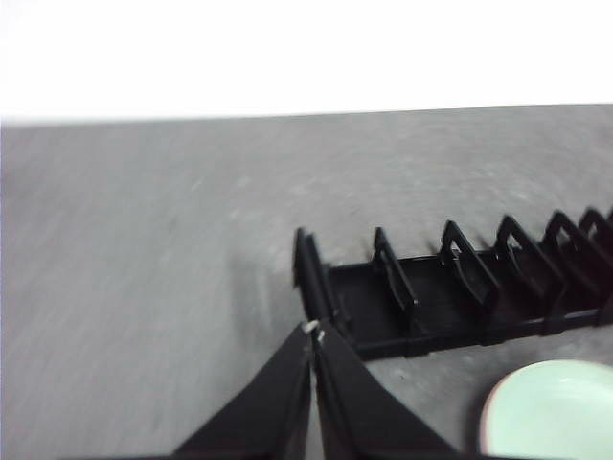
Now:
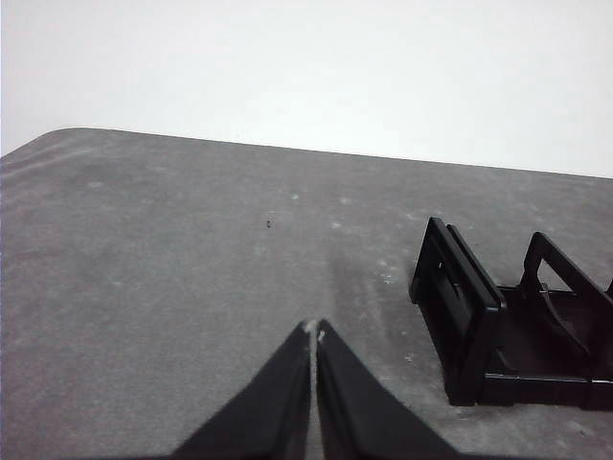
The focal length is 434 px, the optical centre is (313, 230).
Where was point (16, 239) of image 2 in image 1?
out of view
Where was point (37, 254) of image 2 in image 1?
out of view
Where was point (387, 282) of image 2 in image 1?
[274, 270]
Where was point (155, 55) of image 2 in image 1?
[26, 47]
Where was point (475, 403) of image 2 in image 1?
hidden
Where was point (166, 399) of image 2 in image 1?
[104, 415]
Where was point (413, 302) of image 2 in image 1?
[293, 288]
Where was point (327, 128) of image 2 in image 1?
[219, 96]
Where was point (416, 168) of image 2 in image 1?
[309, 126]
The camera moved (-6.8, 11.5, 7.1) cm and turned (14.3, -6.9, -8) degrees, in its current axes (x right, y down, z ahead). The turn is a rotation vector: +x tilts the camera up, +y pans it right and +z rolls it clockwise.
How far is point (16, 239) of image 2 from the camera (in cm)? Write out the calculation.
Same point in image 1: out of view, so can't triangulate
Depth by eye ≈ 39.9 cm
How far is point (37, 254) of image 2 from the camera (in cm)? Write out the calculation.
Same point in image 1: out of view, so can't triangulate
Depth by eye ≈ 38.0 cm
